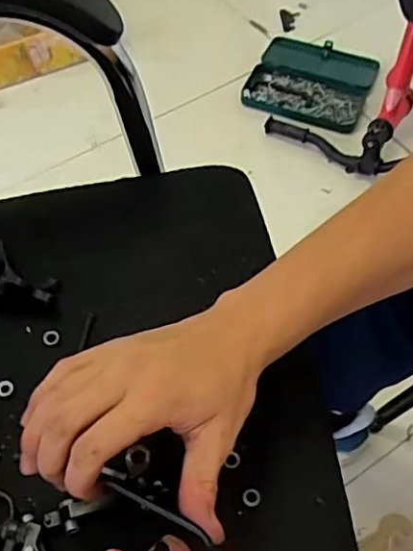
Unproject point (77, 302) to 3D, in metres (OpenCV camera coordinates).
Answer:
(-0.106, 0.023, 0.470)

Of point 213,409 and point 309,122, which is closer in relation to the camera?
point 213,409

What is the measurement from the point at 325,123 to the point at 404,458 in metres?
0.673

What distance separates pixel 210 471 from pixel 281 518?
0.112 metres

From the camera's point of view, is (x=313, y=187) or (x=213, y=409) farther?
(x=313, y=187)

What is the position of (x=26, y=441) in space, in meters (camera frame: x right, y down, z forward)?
(-0.099, 0.091, 0.309)

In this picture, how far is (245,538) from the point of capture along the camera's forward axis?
1.191ft

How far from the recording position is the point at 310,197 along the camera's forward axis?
113.3cm

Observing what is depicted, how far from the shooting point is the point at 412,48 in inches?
42.38

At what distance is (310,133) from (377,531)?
73.8 centimetres

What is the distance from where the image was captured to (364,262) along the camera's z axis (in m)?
0.366

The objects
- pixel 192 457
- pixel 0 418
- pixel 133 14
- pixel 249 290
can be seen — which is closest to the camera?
pixel 192 457

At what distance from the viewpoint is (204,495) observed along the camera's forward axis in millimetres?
283

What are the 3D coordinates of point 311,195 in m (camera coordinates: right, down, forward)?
(0.198, -0.149, 1.137)

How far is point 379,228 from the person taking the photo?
1.220 ft

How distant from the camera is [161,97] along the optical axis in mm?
1381

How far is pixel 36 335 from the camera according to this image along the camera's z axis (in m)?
0.448

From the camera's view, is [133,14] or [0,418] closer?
[0,418]

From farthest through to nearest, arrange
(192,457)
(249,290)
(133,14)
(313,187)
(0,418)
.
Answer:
(133,14)
(313,187)
(0,418)
(249,290)
(192,457)

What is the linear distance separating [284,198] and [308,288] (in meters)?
0.812

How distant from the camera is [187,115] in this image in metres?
1.220

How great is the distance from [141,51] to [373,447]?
95.8 cm

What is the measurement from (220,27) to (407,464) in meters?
1.043
